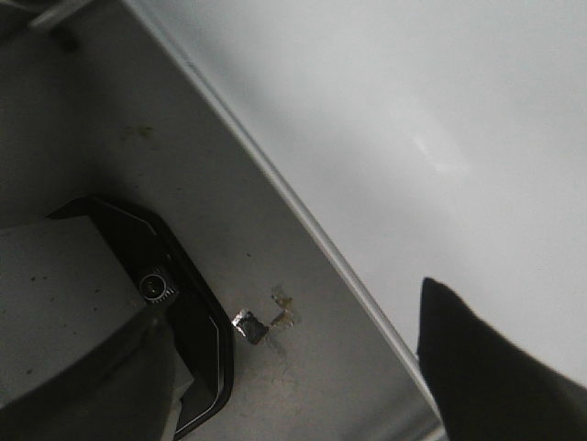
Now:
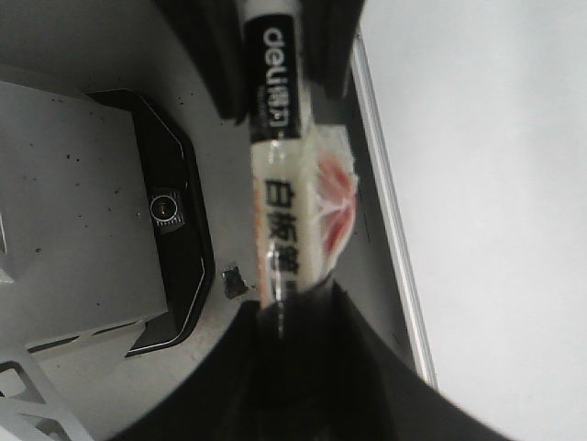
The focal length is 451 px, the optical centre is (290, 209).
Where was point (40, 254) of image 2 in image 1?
[34, 375]
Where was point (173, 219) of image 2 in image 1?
[166, 292]
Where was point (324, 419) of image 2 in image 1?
moved
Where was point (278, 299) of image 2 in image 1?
moved
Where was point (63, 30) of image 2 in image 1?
[9, 171]
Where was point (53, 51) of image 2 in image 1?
[7, 193]
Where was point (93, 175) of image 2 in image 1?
[66, 286]
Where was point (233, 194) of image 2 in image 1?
[217, 246]
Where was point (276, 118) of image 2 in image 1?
moved
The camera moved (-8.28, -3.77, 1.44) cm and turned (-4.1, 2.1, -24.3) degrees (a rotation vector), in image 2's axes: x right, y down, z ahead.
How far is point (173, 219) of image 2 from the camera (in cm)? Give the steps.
Match in image 1: (166, 292)
Lens distortion: small
Without the rotation = (166, 292) rotated by (4.1, -2.1, 24.3) degrees = (133, 199)
Disparity in x = 133 − 173 = -40 px
Pixels from centre = 133 − 290 = -157 px
Depth = (focal length × move right − pixels from centre × move ahead) ÷ disparity = (451 × (-8.28) − (-157) × 1.44) ÷ (-40) = (-3734.28 − (-226.08)) ÷ (-40) = -3508.2 ÷ (-40) = 87.7 cm
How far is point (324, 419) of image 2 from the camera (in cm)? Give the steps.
Match in image 1: it moved, so can't triangulate
Depth ≈ 9.9 cm
